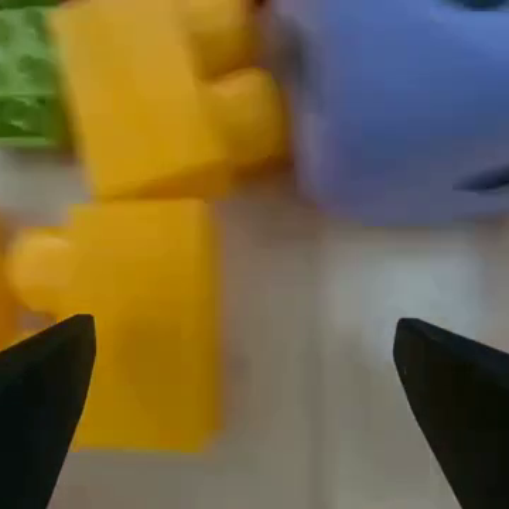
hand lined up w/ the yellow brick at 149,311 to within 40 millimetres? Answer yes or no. Yes
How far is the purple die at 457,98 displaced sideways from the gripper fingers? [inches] Around 1.2 inches right.
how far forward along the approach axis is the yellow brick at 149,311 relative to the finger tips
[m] 0.007 metres from the fingertips.
